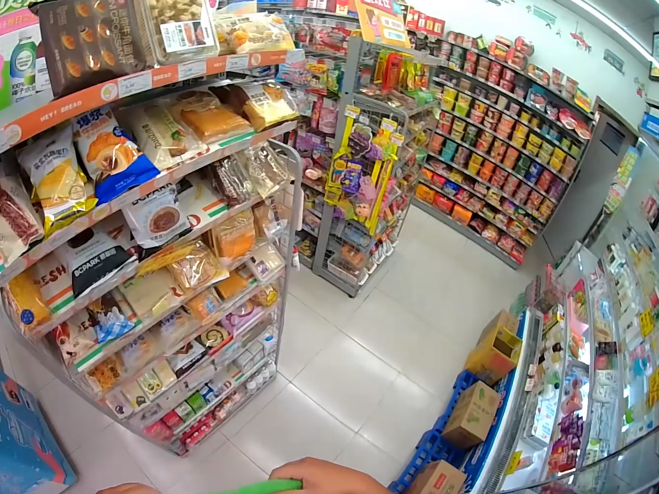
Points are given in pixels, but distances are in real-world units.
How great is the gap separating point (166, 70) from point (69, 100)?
14.7 cm

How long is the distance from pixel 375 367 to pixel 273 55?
1900 mm

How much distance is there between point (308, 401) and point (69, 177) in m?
1.54

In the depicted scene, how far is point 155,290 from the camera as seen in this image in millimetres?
607

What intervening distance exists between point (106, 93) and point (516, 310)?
283.5 centimetres

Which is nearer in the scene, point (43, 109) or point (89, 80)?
point (43, 109)

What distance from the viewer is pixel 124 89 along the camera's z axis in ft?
0.93

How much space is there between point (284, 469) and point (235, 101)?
0.73 meters

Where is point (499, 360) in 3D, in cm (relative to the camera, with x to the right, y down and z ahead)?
(107.2, 66.7, 153.0)

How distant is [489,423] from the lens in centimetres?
126.3

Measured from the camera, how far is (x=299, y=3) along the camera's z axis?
2.41 m

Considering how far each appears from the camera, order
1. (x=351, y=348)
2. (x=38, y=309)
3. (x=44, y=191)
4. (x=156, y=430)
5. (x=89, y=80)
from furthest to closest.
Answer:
(x=351, y=348)
(x=156, y=430)
(x=38, y=309)
(x=44, y=191)
(x=89, y=80)

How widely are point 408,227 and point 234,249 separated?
6.954ft

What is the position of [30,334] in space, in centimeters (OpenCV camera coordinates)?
(-49.2, 14.9, 29.5)

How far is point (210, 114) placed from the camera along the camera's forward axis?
1.724 feet

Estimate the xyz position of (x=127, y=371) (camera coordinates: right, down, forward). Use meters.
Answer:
(-0.504, 0.323, 0.587)

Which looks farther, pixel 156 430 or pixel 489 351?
pixel 489 351

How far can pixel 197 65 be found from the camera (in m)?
0.36

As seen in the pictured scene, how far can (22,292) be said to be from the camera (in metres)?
0.29

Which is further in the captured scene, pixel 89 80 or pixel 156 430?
pixel 156 430

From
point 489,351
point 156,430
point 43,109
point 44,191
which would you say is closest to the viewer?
point 43,109

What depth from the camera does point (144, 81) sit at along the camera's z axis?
0.30 metres

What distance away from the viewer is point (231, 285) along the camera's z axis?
2.769ft
